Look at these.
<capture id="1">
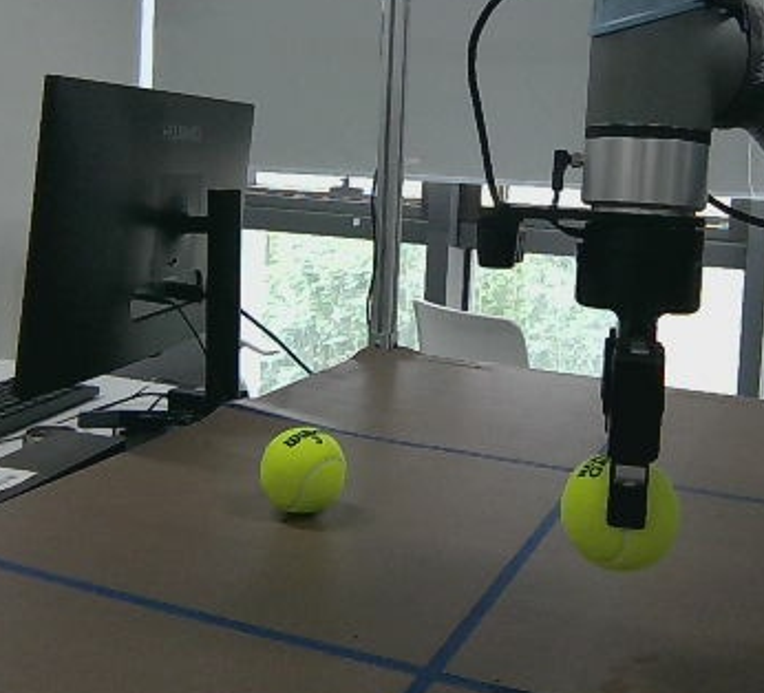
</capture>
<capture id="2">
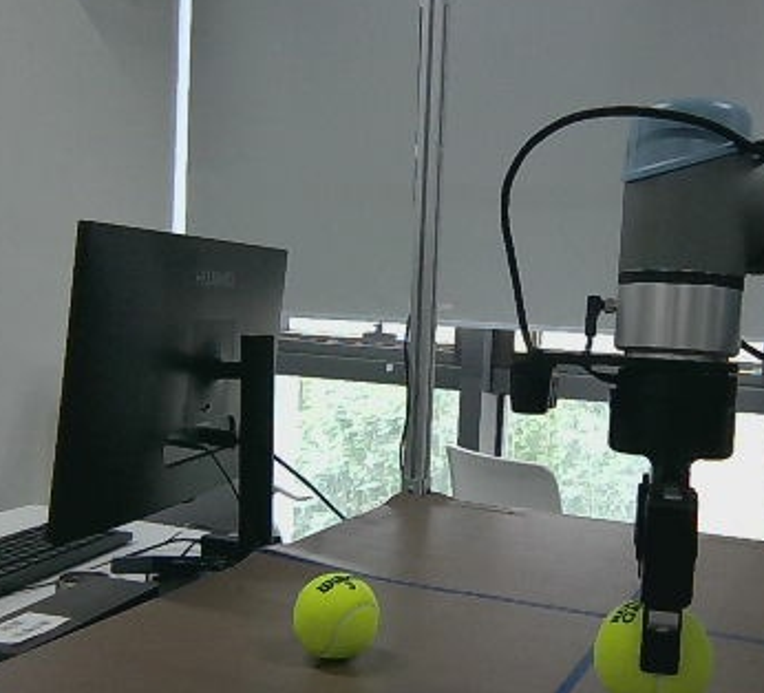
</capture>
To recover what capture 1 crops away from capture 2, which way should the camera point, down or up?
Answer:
up
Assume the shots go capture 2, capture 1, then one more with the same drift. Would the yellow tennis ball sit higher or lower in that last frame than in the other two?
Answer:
higher
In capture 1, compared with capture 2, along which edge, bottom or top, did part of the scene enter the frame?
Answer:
bottom
